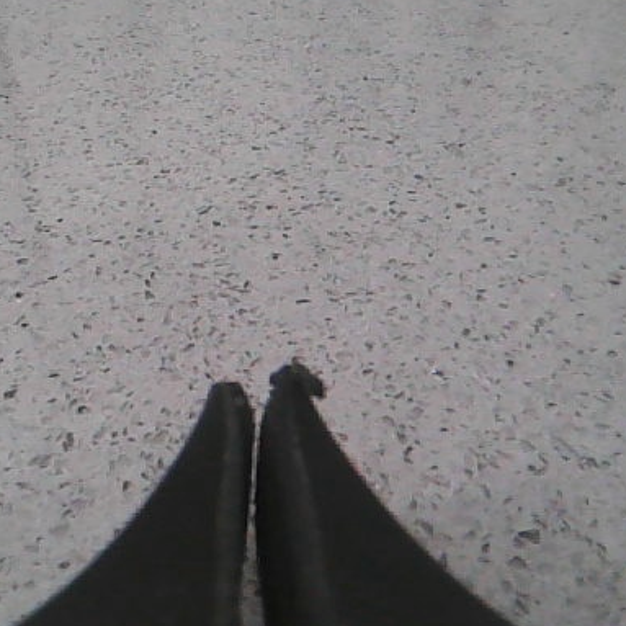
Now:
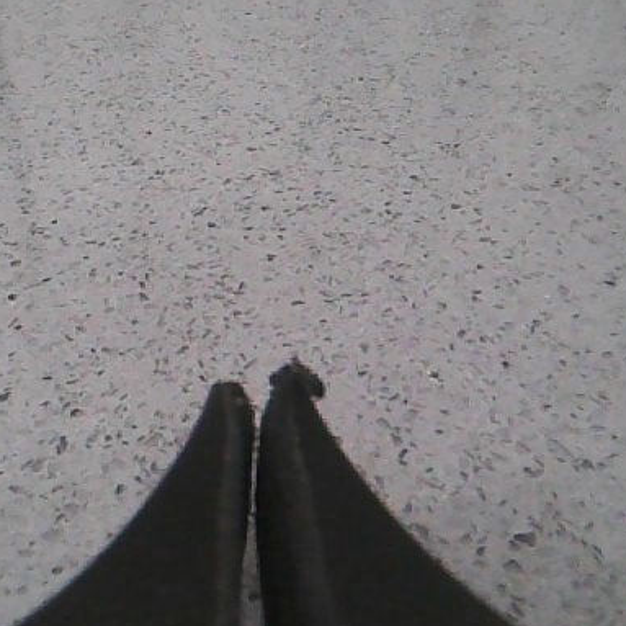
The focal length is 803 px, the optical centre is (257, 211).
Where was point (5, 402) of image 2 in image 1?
[12, 399]
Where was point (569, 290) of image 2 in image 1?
[573, 289]
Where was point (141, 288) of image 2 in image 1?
[147, 286]
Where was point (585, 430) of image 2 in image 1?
[590, 428]
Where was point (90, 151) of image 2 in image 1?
[96, 150]
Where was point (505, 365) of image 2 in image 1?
[510, 363]
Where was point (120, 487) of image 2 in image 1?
[126, 484]
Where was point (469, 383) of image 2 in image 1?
[474, 381]
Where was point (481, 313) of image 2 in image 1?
[485, 311]
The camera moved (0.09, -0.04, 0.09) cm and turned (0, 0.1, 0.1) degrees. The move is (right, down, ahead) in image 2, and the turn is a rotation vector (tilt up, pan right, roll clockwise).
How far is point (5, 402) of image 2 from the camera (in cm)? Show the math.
Match in image 1: (12, 399)
Lens distortion: small
With the camera's turn undone = (12, 399) rotated by (0, -0.1, -0.1) degrees = (11, 400)
Shift in x = 11 - 5 = 6 px, too small to triangulate
Depth by eye ~ 17.4 cm
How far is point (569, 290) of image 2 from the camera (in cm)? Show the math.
Match in image 1: (573, 289)
Lens distortion: small
With the camera's turn undone = (573, 289) rotated by (0, -0.1, -0.1) degrees = (572, 288)
Shift in x = 572 - 569 = 3 px, too small to triangulate
Depth by eye ~ 20.4 cm
